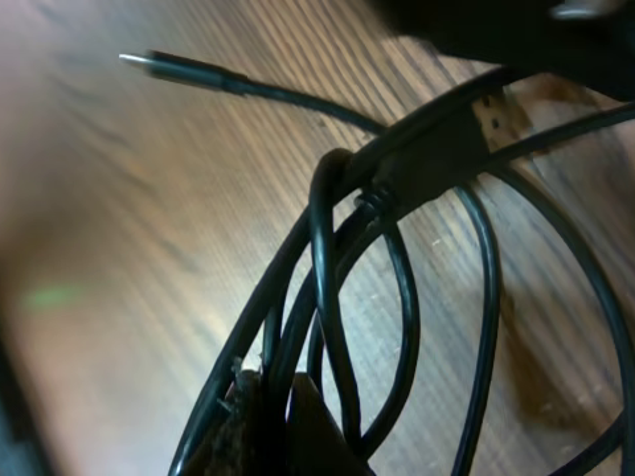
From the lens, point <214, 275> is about 19.4 centimeters away.
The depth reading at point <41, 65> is 24.7 centimeters.
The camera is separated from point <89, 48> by 22.3 centimeters.
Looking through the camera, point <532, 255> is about 13.2 centimeters away.
